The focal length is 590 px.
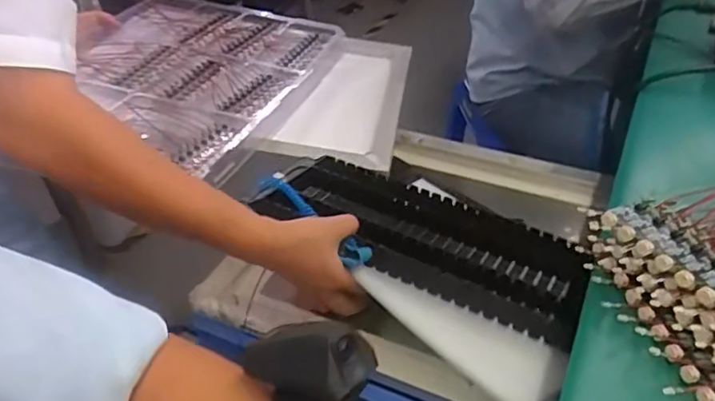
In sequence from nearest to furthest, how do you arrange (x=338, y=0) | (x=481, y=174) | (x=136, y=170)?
(x=136, y=170) < (x=481, y=174) < (x=338, y=0)

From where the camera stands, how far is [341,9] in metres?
2.44

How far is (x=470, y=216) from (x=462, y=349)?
0.604 feet

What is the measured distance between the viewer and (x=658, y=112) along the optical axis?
0.61m

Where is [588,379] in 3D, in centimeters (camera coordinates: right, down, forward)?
(14.4, 11.2, 36.9)

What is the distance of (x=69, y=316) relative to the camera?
10.77 inches

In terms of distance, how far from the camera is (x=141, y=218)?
55.6cm

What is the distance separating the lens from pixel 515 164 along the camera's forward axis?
81.9cm

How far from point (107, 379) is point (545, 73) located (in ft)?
2.92

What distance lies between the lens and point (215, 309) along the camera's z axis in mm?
647

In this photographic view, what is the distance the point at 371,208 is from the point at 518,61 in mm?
449

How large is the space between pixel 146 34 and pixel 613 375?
92.7cm

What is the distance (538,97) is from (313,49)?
0.40m

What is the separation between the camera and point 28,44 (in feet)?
1.52

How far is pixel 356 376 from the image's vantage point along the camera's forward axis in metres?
0.26

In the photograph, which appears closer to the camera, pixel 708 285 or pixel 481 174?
pixel 708 285

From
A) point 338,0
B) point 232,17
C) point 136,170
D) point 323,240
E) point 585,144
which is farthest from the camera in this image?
point 338,0

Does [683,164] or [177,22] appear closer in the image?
[683,164]

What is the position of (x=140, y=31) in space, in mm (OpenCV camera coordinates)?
(-377, -294, 1024)

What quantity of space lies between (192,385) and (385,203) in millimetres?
431

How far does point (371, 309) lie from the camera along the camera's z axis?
651 mm

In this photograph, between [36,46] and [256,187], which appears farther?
[256,187]

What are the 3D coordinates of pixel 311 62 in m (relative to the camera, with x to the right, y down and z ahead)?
(-0.078, -0.235, 1.005)
